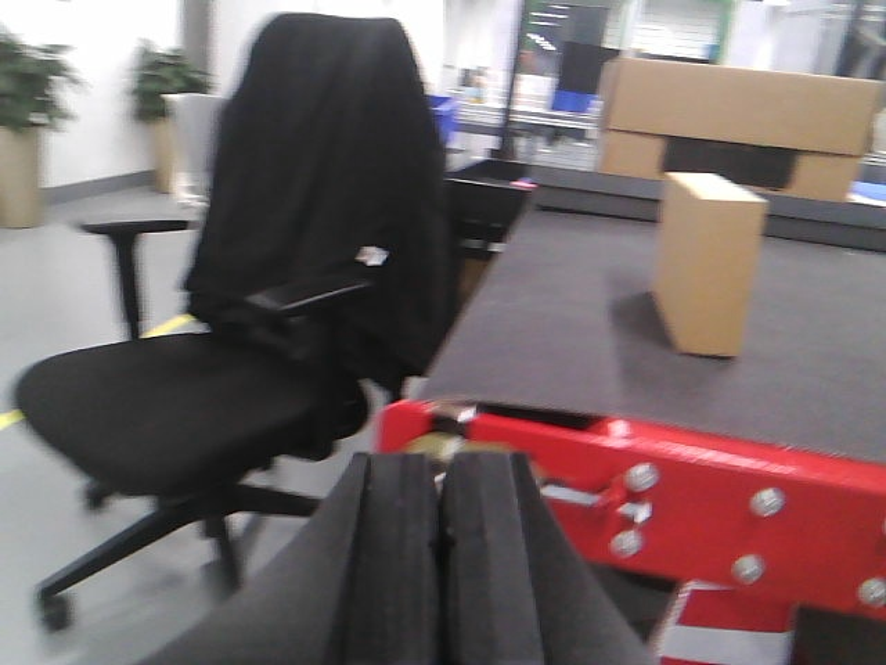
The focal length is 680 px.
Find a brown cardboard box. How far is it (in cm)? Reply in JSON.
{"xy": [800, 111], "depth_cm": 117.4}
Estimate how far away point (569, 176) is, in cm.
125.8
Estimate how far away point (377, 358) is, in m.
1.234
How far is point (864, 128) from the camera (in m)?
1.164
